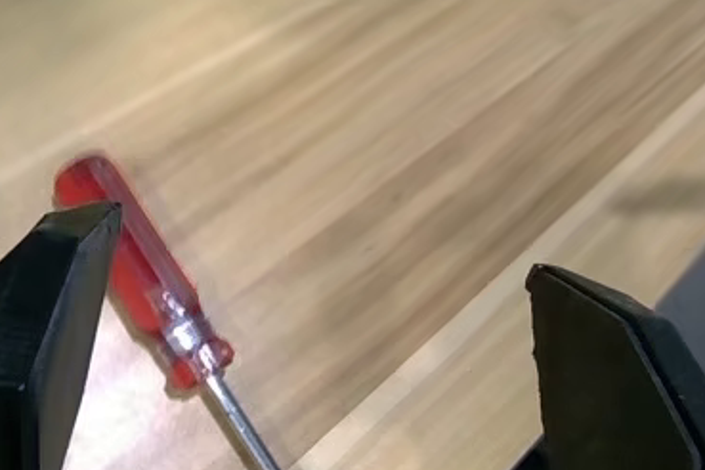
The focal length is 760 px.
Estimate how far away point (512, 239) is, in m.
0.29
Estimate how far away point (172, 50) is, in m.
0.30
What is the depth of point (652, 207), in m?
0.31
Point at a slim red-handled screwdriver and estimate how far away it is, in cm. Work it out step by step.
Pixel: (159, 297)
Edge pixels: (149, 337), (199, 305)
Size in the image = sqrt((199 - 149)^2 + (337 - 305)^2) = 59 px
Physical size ≈ 1.9 cm
Distance = focal length * physical size / size in the image = 760 * 1.9 / 59 = 24.5 cm
